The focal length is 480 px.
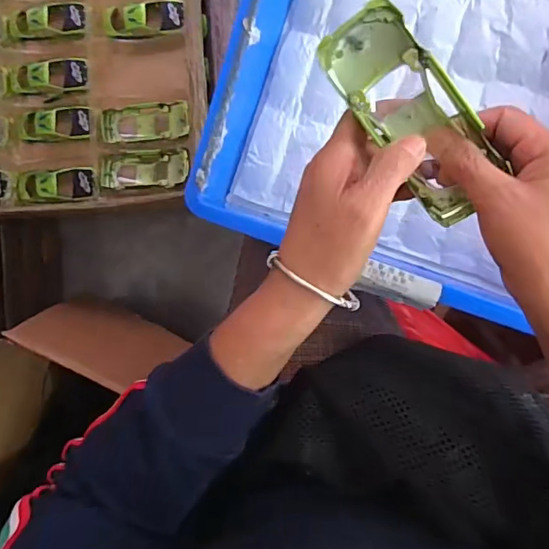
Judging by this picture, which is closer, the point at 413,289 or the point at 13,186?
the point at 413,289

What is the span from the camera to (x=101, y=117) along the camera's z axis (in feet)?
2.23

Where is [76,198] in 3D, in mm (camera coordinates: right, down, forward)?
(-294, -119, 708)

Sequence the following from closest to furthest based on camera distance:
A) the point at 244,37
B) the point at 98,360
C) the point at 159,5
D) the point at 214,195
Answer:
the point at 244,37 → the point at 214,195 → the point at 159,5 → the point at 98,360

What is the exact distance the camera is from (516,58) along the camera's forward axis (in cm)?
41.3

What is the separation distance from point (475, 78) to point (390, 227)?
0.16 m

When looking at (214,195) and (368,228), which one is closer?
(368,228)

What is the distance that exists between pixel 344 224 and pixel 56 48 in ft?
2.25

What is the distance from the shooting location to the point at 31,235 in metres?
0.98

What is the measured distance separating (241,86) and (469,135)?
0.26 metres

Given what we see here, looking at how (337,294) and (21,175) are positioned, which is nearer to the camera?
(337,294)

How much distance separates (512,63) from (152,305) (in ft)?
2.74

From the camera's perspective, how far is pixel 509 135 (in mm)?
269

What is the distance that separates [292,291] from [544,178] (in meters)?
0.15

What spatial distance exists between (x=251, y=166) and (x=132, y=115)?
32.3 cm

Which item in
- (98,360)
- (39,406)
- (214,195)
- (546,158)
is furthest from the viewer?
(39,406)

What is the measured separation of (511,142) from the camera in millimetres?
269

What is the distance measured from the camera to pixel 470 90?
0.43 metres

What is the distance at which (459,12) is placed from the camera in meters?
0.41

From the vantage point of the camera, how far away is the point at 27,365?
38.58 inches

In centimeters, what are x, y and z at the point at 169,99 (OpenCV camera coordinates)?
(-15.0, -25.4, 65.9)

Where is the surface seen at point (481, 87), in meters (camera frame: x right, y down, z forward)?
(0.195, -0.177, 0.426)

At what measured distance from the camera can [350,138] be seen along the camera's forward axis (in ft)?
0.89
